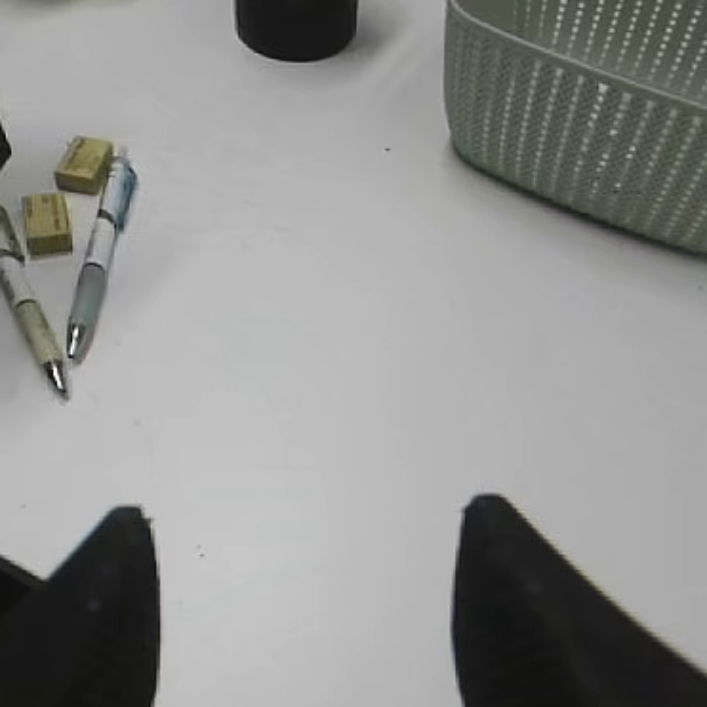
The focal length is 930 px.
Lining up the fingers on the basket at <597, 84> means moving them 13.8 centimeters to the right and 1.5 centimeters up.
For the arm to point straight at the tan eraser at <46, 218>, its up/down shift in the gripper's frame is 5.0 centimeters down.
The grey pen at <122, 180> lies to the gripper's left.
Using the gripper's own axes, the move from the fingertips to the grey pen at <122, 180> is 9.2 centimeters to the left, 3.8 centimeters down and 39.2 centimeters forward.
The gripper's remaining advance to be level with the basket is 34.5 centimeters.
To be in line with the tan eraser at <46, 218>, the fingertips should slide 12.5 centimeters to the left.
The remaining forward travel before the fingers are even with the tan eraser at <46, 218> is 36.0 centimeters.
